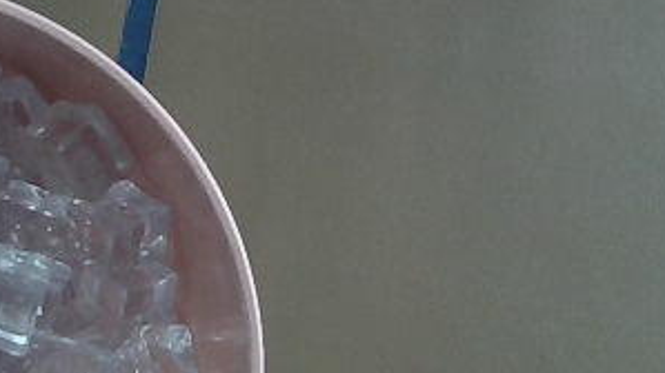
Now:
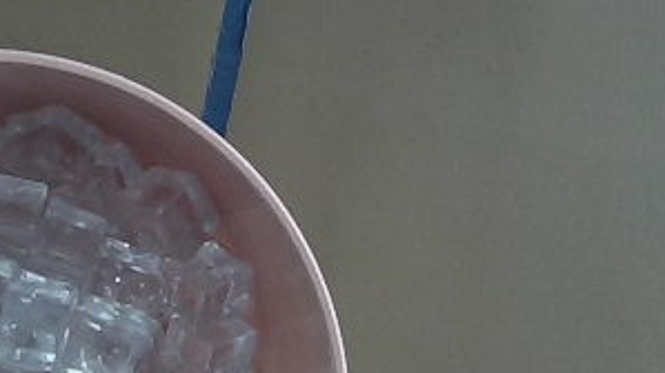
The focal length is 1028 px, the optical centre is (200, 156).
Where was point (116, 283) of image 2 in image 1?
[19, 228]
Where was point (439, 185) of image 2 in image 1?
[376, 114]
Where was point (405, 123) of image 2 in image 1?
[339, 49]
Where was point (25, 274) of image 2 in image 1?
out of view
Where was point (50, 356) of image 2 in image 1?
out of view
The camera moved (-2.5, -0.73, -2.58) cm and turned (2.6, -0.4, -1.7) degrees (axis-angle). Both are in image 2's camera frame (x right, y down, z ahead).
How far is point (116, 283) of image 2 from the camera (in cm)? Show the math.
Same point in image 1: (19, 228)
Lens distortion: small
Corrected for the turn = (19, 228) rotated by (-2.6, 0.4, 1.7) degrees = (23, 270)
Shift in x = 23 − 116 = -93 px
Pixels from centre = 23 − 200 = -177 px
Depth = (focal length × move right − pixels from centre × move ahead) ÷ shift = (1028 × (-2.5) − (-177) × (-2.58)) ÷ (-93) = (-2570 − 456.66) ÷ (-93) = -3026.66 ÷ (-93) = 32.5 cm
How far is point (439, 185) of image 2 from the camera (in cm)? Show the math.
Same point in image 1: (376, 114)
Lens distortion: small
Corrected for the turn = (376, 114) rotated by (-2.6, 0.4, 1.7) degrees = (384, 166)
Shift in x = 384 − 439 = -55 px
Pixels from centre = 384 − 200 = 184 px
Depth = (focal length × move right − pixels from centre × move ahead) ÷ shift = (1028 × (-2.5) − 184 × (-2.58)) ÷ (-55) = (-2570 − (-474.72)) ÷ (-55) = -2095.28 ÷ (-55) = 38.1 cm
